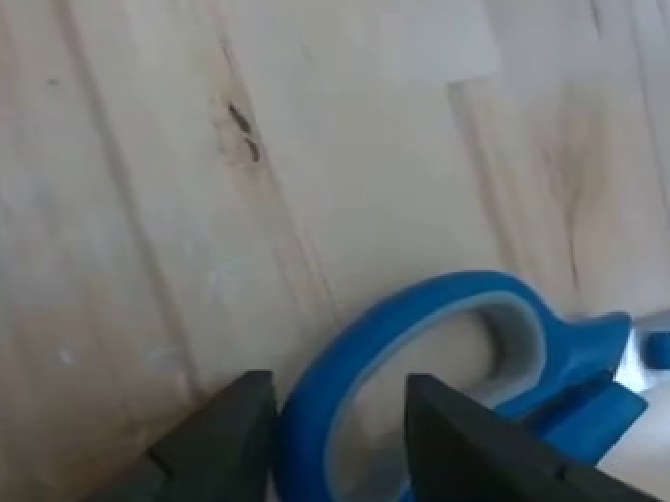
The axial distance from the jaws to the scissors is 1.1 centimeters.
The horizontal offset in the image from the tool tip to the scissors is 4.6 centimeters right.
